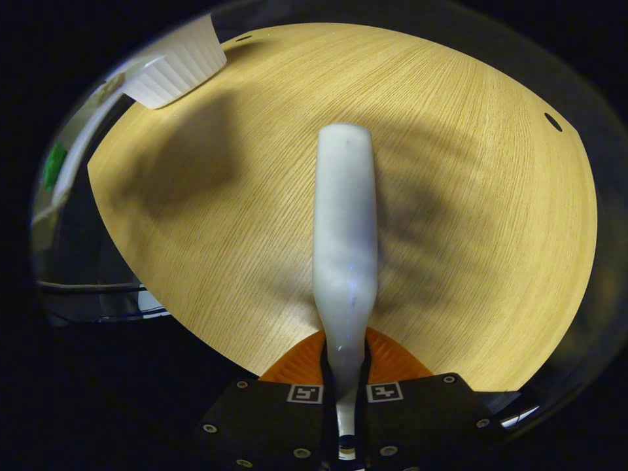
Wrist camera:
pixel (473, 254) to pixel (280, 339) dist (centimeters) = 18.5
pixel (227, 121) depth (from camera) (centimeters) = 19.1
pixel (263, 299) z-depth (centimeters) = 16.8
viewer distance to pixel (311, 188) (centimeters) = 17.0
